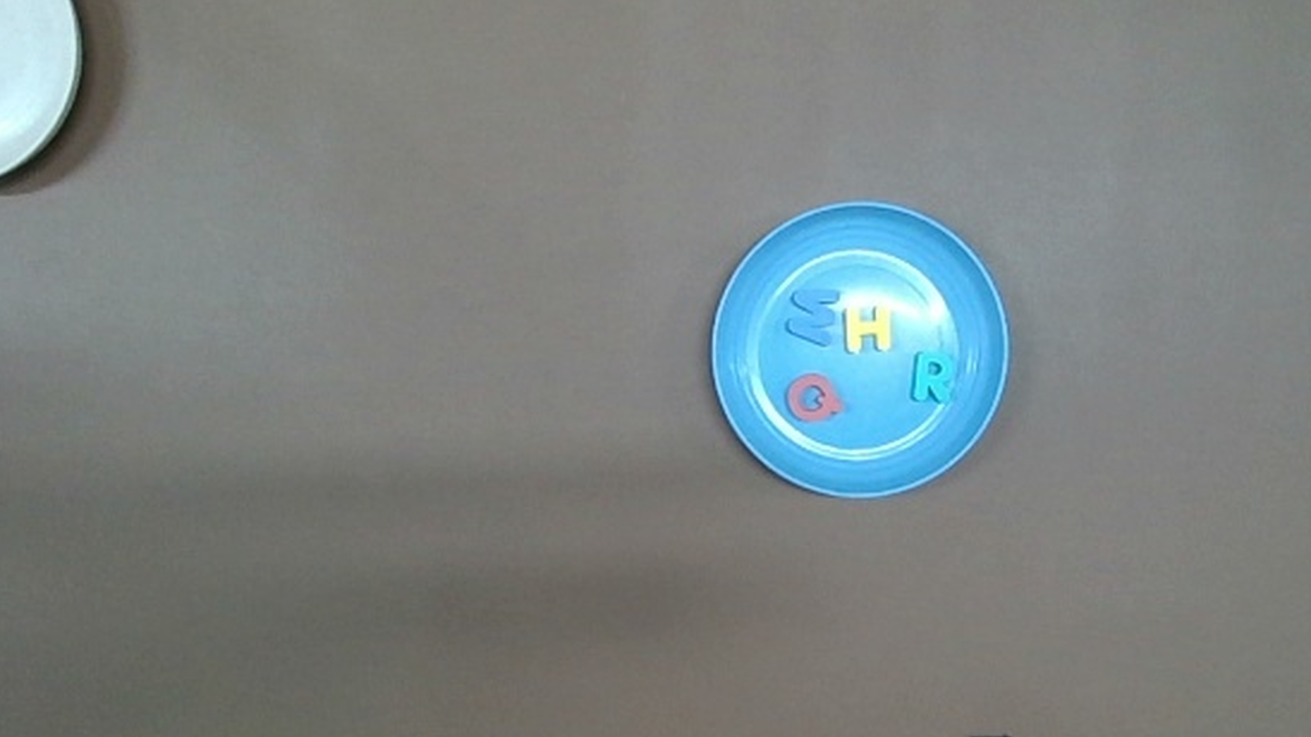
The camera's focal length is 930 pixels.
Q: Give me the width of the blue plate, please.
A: 20cm
